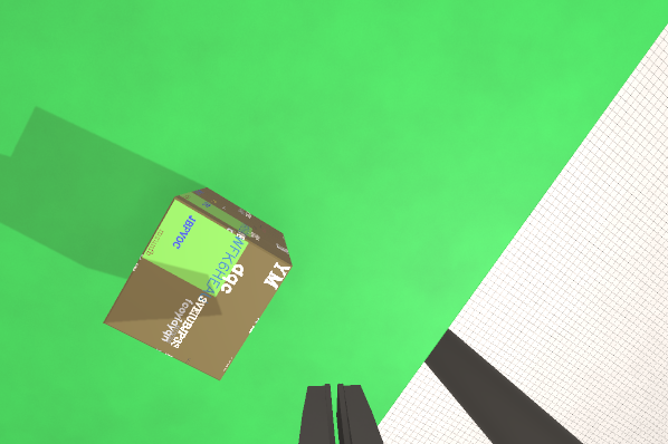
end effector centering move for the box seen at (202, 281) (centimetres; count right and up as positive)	[-5, 2]
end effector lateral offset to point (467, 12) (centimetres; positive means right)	10
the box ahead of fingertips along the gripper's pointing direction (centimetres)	5
